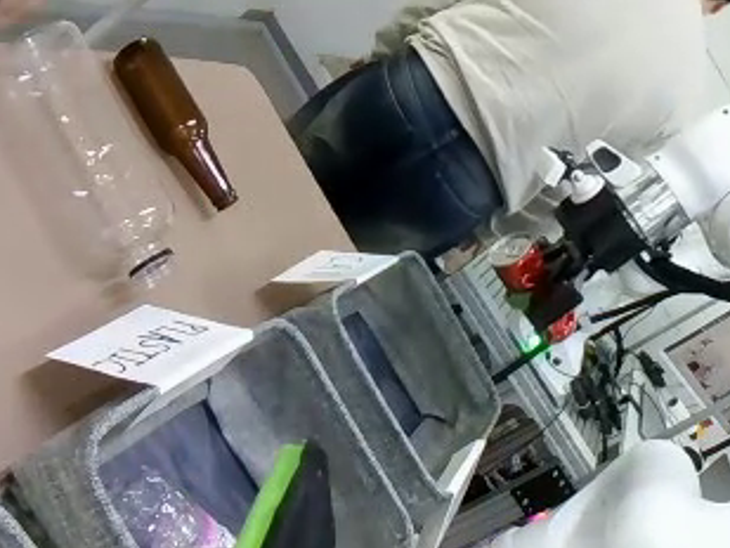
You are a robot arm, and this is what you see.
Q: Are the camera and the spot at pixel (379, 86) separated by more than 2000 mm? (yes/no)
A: No
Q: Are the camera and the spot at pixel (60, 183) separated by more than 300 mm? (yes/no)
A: Yes
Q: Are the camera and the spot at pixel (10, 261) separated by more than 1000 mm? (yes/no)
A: No
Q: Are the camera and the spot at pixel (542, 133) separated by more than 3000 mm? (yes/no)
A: No
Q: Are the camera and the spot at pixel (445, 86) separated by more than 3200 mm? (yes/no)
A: No
